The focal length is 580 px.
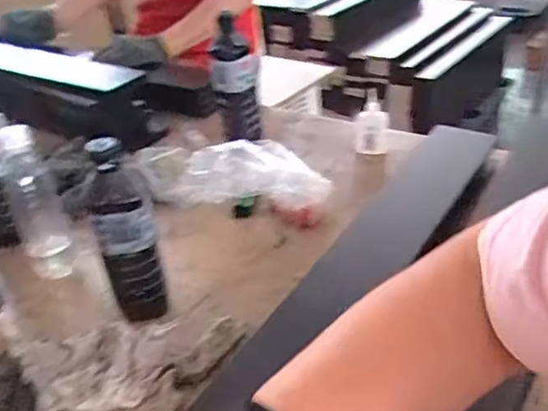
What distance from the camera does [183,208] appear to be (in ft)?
2.649

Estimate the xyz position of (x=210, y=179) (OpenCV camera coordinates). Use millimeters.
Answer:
(-86, -34, 804)

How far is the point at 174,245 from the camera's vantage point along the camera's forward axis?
75.1cm

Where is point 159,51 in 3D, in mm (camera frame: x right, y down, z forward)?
(-223, -299, 1181)

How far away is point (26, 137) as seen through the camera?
0.663 meters

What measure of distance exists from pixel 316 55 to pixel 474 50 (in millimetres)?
627

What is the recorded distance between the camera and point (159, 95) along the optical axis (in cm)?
106.7

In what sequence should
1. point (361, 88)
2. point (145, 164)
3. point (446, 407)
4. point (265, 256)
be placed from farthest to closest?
1. point (361, 88)
2. point (145, 164)
3. point (265, 256)
4. point (446, 407)

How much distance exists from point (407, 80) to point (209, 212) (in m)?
1.649

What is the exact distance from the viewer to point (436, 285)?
333 millimetres

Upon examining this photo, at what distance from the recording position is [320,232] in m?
0.753

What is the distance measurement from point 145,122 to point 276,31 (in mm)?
1451

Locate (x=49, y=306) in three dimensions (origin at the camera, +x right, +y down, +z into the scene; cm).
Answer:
(-26.8, 12.0, 69.1)

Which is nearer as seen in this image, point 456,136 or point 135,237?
point 135,237

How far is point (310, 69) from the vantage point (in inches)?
69.06

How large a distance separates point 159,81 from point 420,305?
831mm

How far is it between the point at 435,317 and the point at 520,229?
2.93 inches

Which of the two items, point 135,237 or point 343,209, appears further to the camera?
point 343,209

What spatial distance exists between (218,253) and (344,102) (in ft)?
5.606

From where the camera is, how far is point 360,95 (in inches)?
90.46

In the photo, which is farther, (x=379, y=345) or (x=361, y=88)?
(x=361, y=88)

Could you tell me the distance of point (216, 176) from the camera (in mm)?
803

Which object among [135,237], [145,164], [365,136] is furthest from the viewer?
[365,136]
